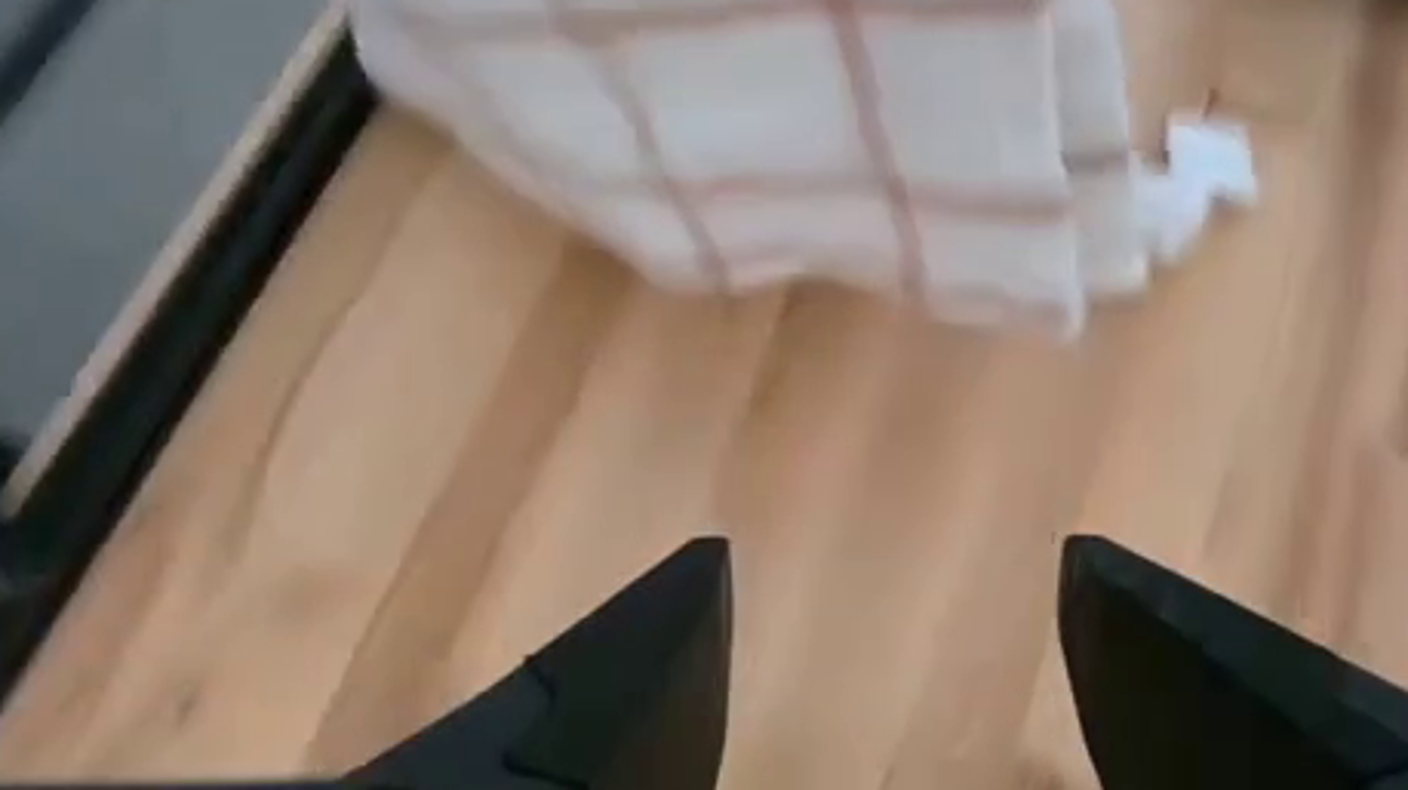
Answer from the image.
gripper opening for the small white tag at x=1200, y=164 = 1.3 in
